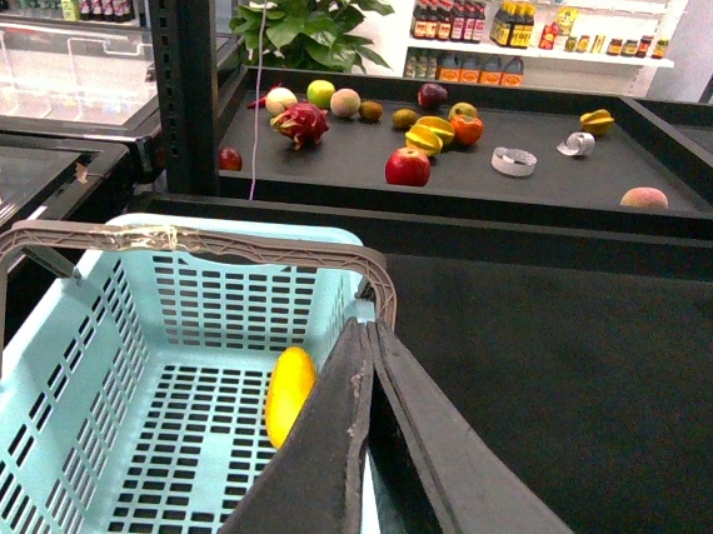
which way to nudge the arm for the pale turquoise basket near column 64, row 385, left or right
Answer: left
Along the approach direction, how far is the pale turquoise basket near column 64, row 385 past the fingertips? In mm, please.
Answer: 231mm
Report the depth value at the grey-brown handle near column 182, row 243. In mm, please.
Answer: 330mm
Which way, up or down in its own camera frame, should the end effector shift to point directly at the pale turquoise basket near column 64, row 385?
Answer: down
